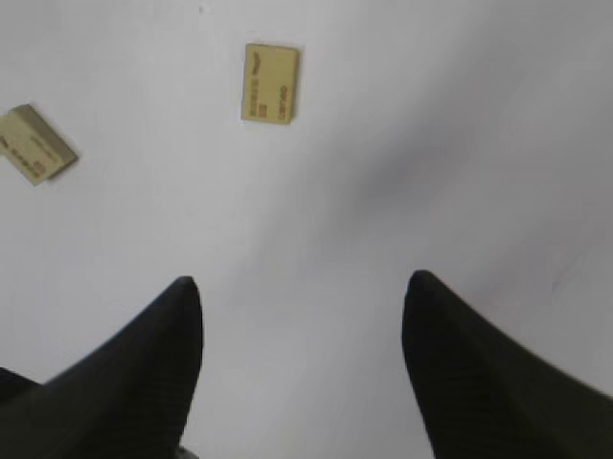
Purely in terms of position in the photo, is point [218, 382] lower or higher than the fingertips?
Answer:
Lower.
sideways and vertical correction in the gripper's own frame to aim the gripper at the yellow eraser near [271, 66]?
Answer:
Left 0.011 m, up 0.047 m.
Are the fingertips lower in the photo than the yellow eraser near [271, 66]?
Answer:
Yes.
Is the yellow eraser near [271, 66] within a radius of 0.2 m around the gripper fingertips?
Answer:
Yes.
